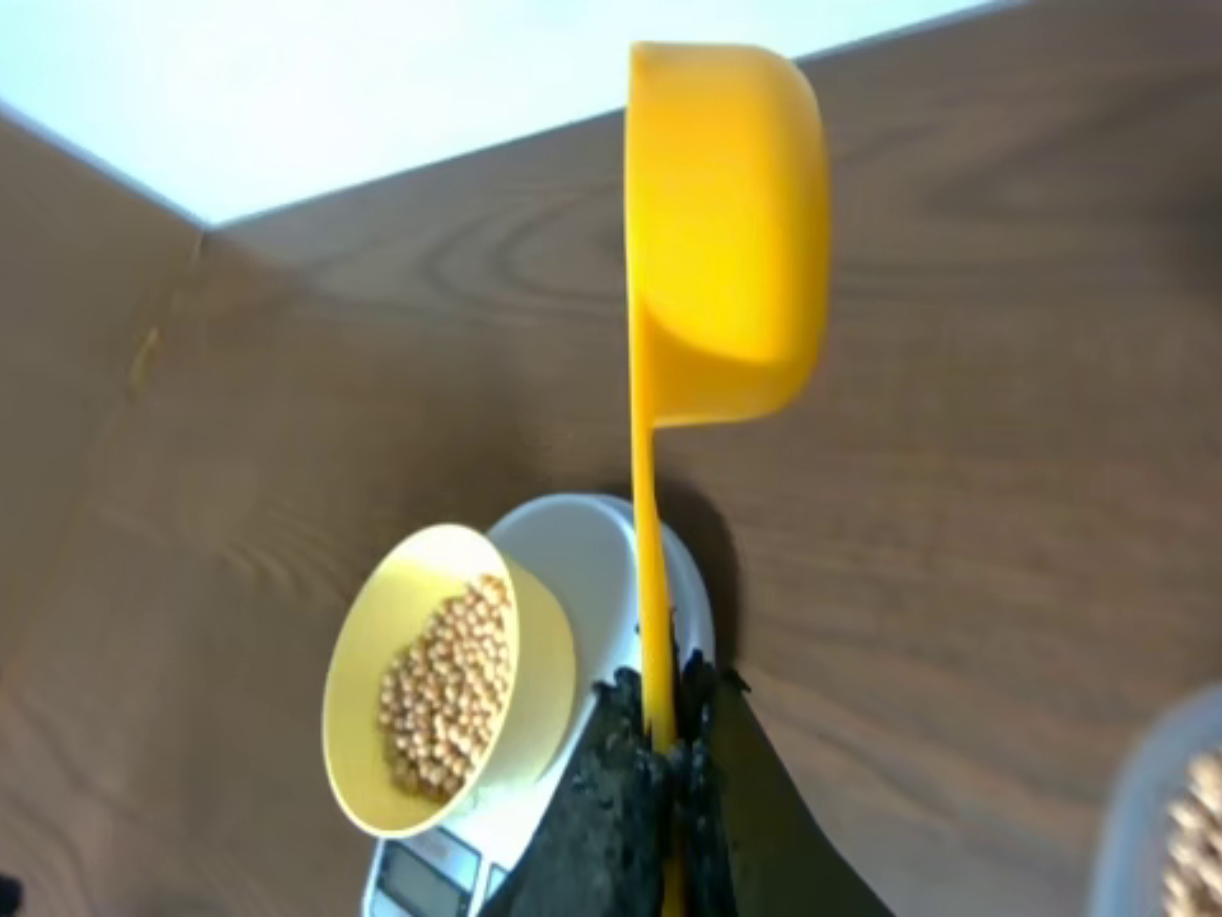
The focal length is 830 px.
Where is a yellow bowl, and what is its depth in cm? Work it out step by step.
Pixel: (446, 556)
Edge pixels: (449, 526), (449, 813)
Size in pixels = 813 - 526 = 287 px
Real size: about 11.6 cm
Depth = focal length * real size / size in pixels = 830 * 11.6 / 287 = 33.5 cm
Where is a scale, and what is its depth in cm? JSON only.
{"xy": [566, 536], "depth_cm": 36.2}
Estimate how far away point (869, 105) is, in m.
0.400
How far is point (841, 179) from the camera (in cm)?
39.3
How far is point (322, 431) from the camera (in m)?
0.613
